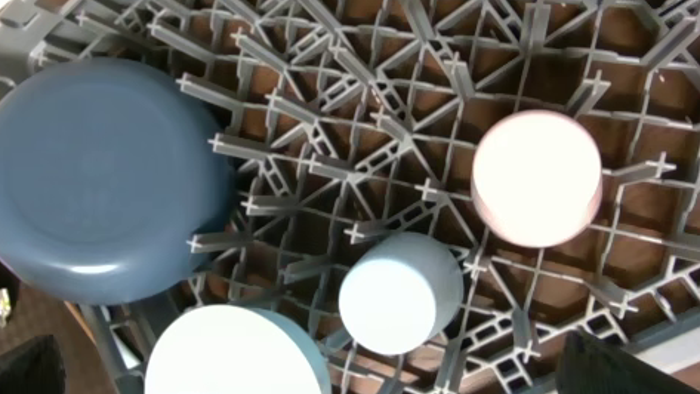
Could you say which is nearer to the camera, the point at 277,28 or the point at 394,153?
the point at 394,153

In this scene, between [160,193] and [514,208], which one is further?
[160,193]

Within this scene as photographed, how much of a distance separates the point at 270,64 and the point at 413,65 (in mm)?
113

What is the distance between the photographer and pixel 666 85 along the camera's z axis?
33.0cm

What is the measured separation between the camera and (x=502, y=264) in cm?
35.5

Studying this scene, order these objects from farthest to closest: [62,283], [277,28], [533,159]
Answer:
[277,28], [62,283], [533,159]

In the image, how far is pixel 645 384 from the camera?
2.93 inches

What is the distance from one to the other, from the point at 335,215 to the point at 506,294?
5.44 inches

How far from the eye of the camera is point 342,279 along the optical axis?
39.1 centimetres

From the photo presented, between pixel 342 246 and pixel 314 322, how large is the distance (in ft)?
0.216

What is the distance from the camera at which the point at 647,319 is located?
0.328 m

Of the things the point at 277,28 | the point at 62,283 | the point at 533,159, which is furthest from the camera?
the point at 277,28

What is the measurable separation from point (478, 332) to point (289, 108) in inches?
8.36

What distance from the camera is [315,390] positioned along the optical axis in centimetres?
27.5

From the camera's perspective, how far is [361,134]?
1.266 feet

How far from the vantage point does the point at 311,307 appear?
388 millimetres

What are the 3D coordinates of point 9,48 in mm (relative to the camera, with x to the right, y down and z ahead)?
(-312, -137, 415)

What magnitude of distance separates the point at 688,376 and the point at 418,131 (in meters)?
0.240

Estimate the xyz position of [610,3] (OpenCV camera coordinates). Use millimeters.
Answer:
(174, -130, 334)

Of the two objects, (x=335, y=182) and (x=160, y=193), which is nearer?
(x=160, y=193)

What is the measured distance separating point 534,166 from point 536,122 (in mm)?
22

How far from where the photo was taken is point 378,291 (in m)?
0.277

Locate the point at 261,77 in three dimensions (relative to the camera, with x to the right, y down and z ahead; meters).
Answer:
(-0.078, -0.104, 0.417)
